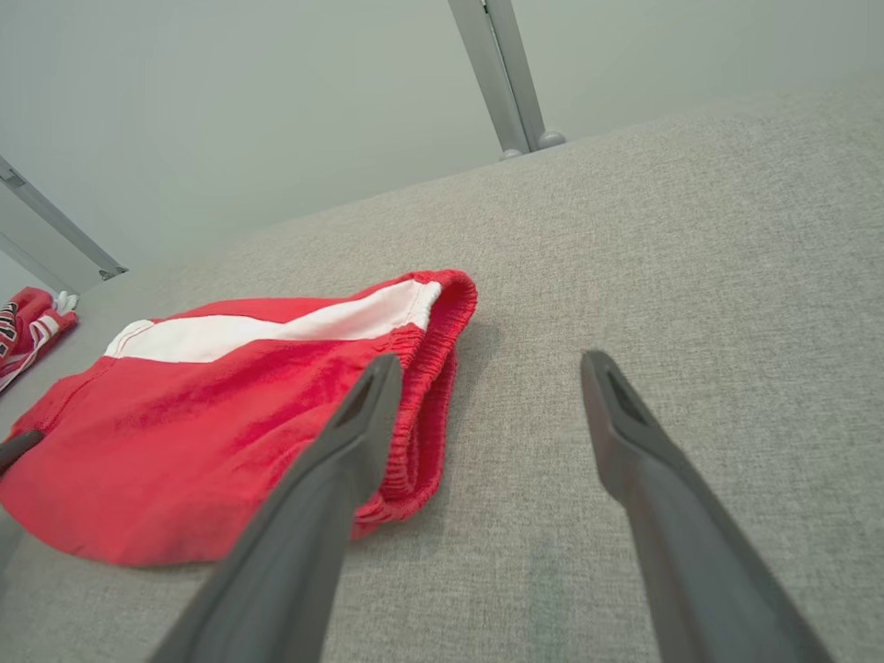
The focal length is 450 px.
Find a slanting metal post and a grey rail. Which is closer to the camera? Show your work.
Slanting metal post: pixel (500, 73), depth ≈ 57.9 cm
Grey rail: pixel (16, 180), depth ≈ 85.5 cm
Depths: 57.9 < 85.5
Closer to the camera: slanting metal post
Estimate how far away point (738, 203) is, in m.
0.225
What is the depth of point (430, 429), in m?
0.185
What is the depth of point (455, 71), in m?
0.583
